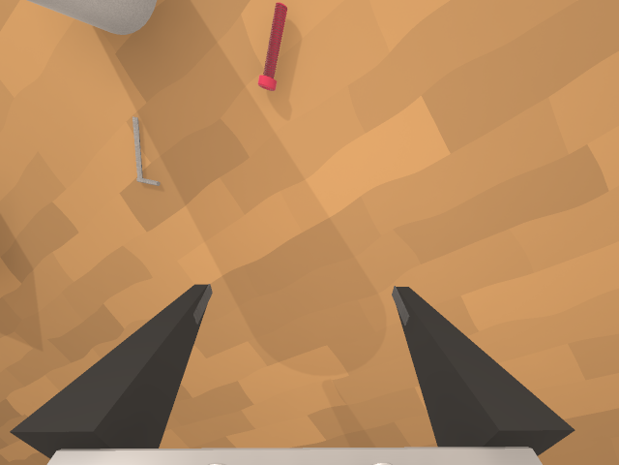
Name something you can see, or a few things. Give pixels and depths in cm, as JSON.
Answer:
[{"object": "bolt", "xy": [274, 47], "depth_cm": 11.3}, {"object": "hex key", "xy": [138, 155], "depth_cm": 14.8}]

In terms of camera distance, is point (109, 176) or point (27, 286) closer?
point (109, 176)

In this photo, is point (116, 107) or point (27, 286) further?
point (27, 286)

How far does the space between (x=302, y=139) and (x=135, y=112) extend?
0.346ft

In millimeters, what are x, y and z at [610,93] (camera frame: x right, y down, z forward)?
(134, -62, 103)

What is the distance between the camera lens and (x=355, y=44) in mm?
113

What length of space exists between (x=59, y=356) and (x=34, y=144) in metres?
0.21

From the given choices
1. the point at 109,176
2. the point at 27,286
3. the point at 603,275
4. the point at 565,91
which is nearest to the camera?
the point at 565,91

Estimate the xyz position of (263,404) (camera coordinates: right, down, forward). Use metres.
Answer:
(-0.040, 0.150, 0.202)

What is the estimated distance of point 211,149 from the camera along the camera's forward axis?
0.14 metres

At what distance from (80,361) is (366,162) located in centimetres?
32.3

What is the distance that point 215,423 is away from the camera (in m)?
0.22

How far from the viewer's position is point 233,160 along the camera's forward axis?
0.14 metres

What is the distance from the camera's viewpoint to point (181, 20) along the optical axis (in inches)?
4.84

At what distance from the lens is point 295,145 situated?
132 mm

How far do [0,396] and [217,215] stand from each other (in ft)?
1.28

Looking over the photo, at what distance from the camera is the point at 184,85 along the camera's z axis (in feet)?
0.44

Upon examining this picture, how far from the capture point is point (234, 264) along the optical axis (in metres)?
0.16
